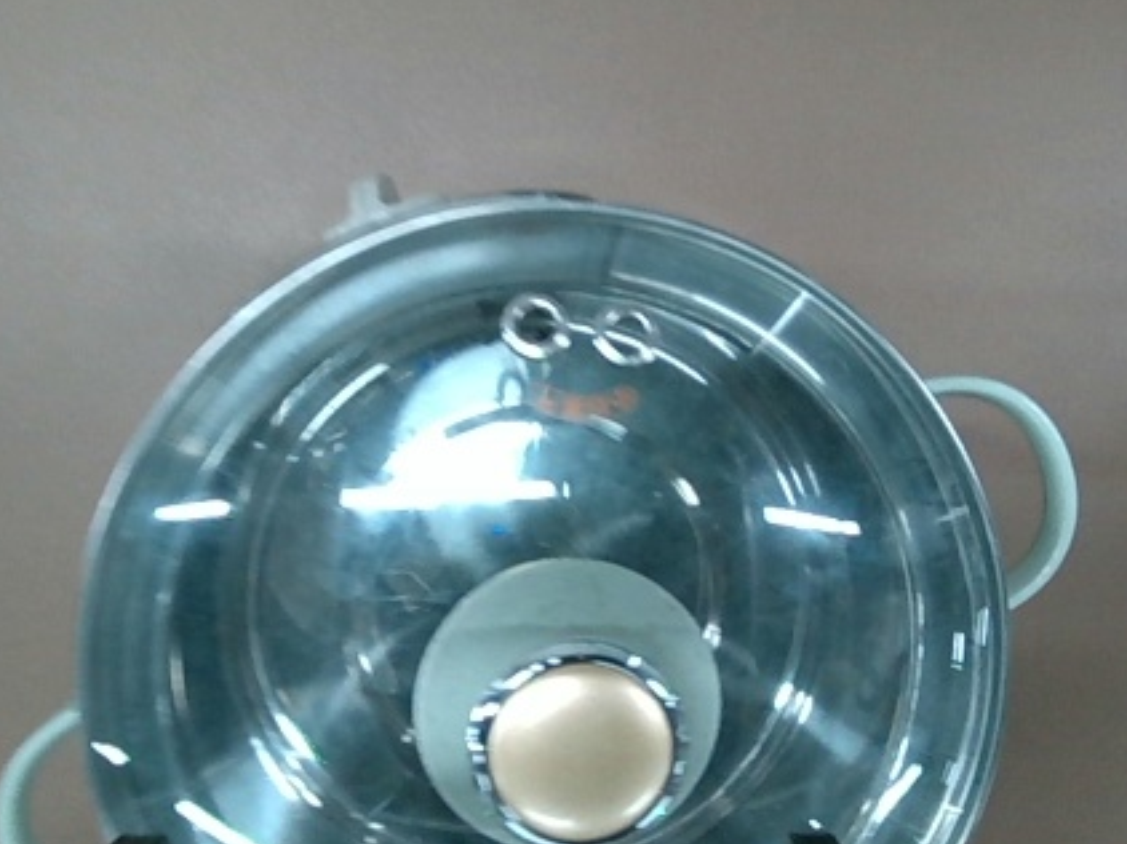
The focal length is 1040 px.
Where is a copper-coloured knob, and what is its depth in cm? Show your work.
Location: (583, 749)
Edge pixels: (493, 782), (668, 724)
Apparent span = √((668 - 493)² + (782 - 724)²) = 184 px
Actual span ≈ 3.8 cm
Distance = focal length × actual span / apparent span = 1040 × 3.8 / 184 = 21.5 cm
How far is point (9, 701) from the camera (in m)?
0.39
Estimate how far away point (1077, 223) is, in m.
0.41
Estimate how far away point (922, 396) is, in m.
0.28
